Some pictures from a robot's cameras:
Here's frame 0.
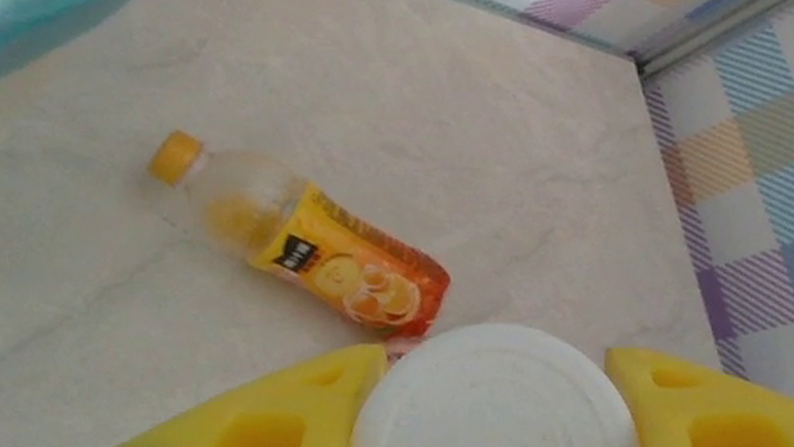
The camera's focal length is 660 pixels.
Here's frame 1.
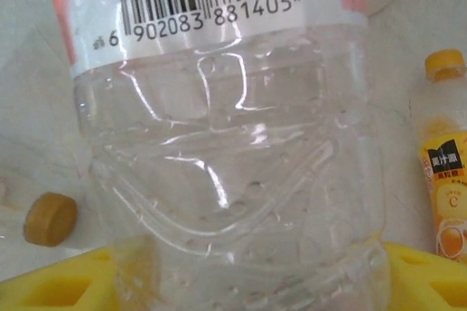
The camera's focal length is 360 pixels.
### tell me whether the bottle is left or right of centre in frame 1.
right

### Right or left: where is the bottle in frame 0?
left

